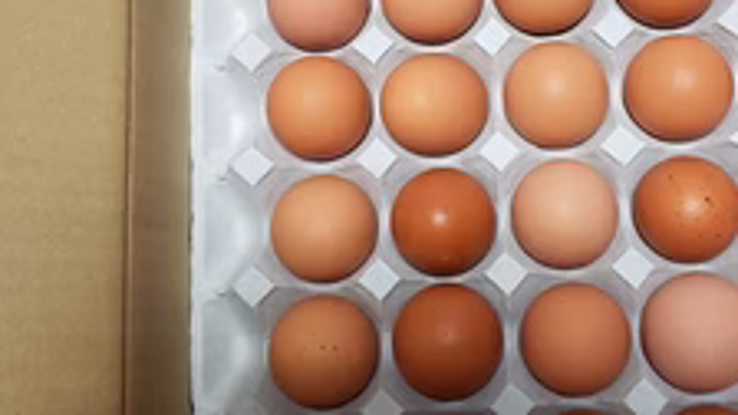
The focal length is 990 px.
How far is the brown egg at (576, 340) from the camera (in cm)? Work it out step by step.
Endpoints: (576, 283), (576, 397)
Actual size ~ 4.6 cm
Size in the image = 397 - 283 = 114 px
Distance = focal length * actual size / size in the image = 990 * 4.6 / 114 = 39.9 cm
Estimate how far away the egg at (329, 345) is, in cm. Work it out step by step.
Endpoints: (324, 294), (324, 409)
Actual size ~ 4.7 cm
Size in the image = 409 - 294 = 115 px
Distance = focal length * actual size / size in the image = 990 * 4.7 / 115 = 40.5 cm
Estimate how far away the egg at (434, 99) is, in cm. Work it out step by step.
Endpoints: (380, 105), (488, 105)
Actual size ~ 4.5 cm
Size in the image = 488 - 380 = 108 px
Distance = focal length * actual size / size in the image = 990 * 4.5 / 108 = 41.2 cm
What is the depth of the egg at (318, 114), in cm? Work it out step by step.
Endpoints: (316, 55), (316, 162)
Actual size ~ 4.5 cm
Size in the image = 162 - 55 = 107 px
Distance = focal length * actual size / size in the image = 990 * 4.5 / 107 = 41.6 cm
